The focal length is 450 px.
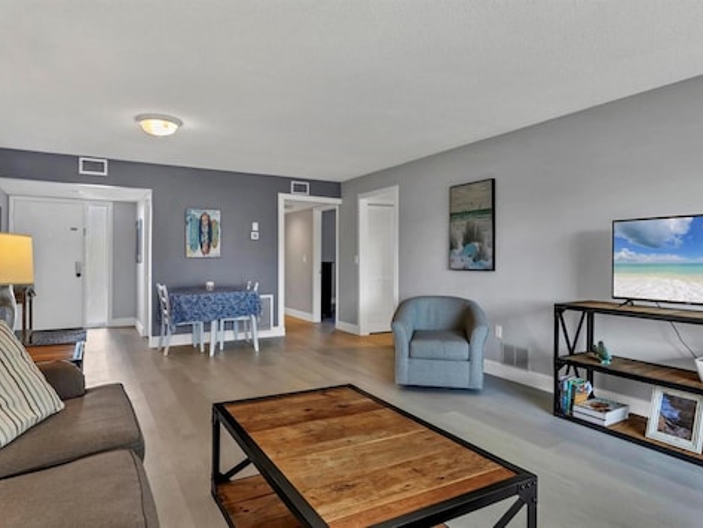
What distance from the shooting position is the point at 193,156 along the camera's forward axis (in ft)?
17.3

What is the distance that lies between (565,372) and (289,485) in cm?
286

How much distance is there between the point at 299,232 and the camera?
8672 millimetres

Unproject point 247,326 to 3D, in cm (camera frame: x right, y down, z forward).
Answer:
(-142, 85, 616)

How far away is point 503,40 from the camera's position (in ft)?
7.92

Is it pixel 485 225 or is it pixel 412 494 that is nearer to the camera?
pixel 412 494

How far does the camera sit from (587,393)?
3208mm

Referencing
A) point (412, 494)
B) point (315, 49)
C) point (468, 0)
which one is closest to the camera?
point (412, 494)

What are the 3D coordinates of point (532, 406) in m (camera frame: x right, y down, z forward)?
(1.39, 1.09, 3.43)

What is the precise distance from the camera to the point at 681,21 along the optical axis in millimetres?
2203

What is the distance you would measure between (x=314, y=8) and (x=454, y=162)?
2.99 meters

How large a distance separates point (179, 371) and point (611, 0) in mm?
4404

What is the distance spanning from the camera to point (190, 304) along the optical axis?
16.7 feet

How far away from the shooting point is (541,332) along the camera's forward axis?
3882 mm

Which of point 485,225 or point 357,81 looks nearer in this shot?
point 357,81

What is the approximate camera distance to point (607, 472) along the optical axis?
240 centimetres

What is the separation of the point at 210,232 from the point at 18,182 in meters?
2.13

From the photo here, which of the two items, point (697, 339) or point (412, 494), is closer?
point (412, 494)

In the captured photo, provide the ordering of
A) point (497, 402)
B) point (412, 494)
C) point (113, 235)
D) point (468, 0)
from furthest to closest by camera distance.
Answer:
point (113, 235) → point (497, 402) → point (468, 0) → point (412, 494)

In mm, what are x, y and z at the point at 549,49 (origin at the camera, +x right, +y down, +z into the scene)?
(1109, -1200, 2509)

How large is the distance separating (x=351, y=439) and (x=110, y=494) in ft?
2.78

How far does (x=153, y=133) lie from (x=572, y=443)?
3.88 m

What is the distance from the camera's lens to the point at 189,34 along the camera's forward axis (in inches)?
93.4
